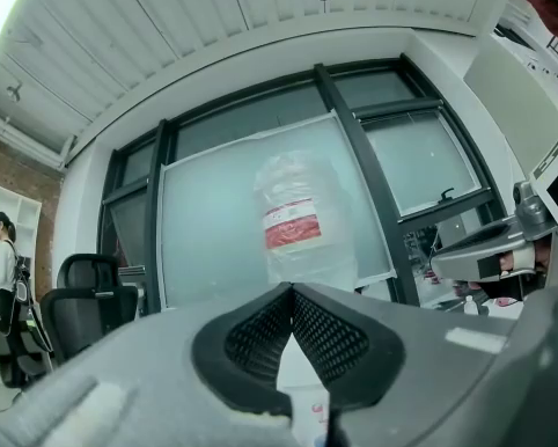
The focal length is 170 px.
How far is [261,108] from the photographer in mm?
1389

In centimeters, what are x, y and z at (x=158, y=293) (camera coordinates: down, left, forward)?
(54.2, 89.7, 115.1)

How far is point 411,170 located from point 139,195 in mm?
2291

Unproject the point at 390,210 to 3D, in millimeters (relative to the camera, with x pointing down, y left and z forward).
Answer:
(-62, -626, 873)

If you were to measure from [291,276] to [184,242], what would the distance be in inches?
42.91

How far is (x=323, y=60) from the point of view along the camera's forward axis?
112.3 centimetres

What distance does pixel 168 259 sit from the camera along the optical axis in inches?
48.63

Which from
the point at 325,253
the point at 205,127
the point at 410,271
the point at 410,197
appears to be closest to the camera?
the point at 325,253

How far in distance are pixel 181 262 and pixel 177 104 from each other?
1450mm

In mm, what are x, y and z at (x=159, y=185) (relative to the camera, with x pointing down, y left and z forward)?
(-298, 1040, 1333)

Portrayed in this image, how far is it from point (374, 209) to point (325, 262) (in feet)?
2.346

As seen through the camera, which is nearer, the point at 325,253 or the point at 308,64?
the point at 325,253

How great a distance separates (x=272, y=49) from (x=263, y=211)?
4.758ft

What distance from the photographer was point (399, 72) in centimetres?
113.0

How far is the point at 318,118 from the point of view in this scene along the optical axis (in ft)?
3.799

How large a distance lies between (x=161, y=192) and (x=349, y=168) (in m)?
1.501

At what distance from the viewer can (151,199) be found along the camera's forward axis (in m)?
1.252

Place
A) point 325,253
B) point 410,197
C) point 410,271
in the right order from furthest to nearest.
1. point 410,197
2. point 410,271
3. point 325,253

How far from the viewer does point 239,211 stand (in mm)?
1173

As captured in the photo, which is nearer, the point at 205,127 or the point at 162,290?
the point at 162,290

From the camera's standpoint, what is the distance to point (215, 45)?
101.6 cm

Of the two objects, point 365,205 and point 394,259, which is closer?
point 394,259

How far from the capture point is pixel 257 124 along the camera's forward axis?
136.4cm
